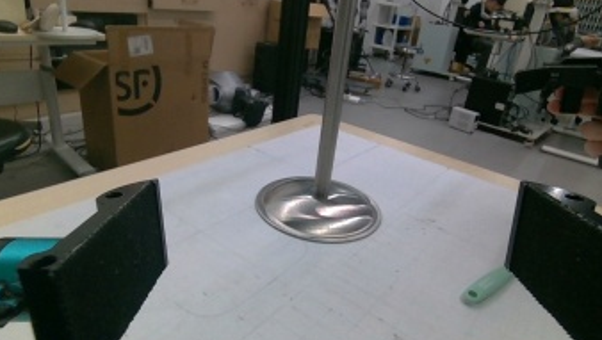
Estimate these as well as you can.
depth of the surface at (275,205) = 0.5 m
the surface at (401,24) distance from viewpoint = 4.4 m
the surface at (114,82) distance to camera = 1.6 m
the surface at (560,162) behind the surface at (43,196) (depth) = 2.4 m
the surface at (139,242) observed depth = 0.1 m
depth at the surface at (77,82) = 1.6 m
